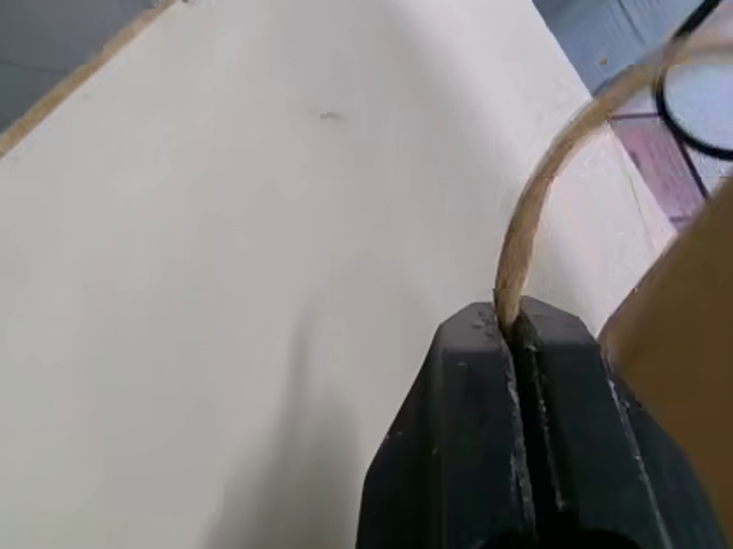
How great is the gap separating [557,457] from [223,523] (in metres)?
0.06

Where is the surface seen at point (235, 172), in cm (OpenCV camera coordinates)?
(-2.6, -2.0, 13.9)

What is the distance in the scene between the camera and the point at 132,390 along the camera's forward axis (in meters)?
0.10

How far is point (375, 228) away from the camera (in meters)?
0.18

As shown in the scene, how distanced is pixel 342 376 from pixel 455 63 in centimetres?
22.4

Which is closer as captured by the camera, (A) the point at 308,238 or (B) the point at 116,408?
(B) the point at 116,408

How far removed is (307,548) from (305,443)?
1.7cm

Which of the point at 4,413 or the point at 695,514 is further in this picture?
the point at 4,413

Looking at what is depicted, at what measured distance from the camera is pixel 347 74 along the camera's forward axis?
0.21 meters

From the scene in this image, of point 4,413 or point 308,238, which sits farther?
point 308,238

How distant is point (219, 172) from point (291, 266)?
0.074ft

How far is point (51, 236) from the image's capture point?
9.9 cm

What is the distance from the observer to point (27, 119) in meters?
0.10

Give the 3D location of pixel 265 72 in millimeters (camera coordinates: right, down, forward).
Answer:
(-24, -48, 167)

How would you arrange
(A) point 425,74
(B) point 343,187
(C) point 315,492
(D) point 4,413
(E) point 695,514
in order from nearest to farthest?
(E) point 695,514 → (D) point 4,413 → (C) point 315,492 → (B) point 343,187 → (A) point 425,74

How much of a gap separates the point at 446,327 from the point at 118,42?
0.289 ft

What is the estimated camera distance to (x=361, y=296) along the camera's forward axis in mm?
155

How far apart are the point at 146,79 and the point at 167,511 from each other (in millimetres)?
78

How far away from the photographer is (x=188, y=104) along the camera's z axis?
138mm

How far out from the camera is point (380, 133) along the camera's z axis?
0.21 m

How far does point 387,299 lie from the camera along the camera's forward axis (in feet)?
0.54

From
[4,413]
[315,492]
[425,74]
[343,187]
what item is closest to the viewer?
[4,413]

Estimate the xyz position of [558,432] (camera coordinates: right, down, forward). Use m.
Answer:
(0.018, 0.015, 0.063)
